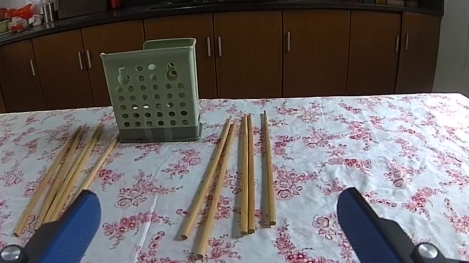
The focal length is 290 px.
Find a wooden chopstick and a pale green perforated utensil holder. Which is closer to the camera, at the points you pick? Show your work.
Wooden chopstick: at (199, 199), depth ≈ 29.7 cm
Pale green perforated utensil holder: at (152, 84), depth ≈ 38.5 cm
Depths: 29.7 < 38.5
Closer: wooden chopstick
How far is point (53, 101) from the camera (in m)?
1.613
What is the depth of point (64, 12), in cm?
182.3
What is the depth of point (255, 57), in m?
1.543
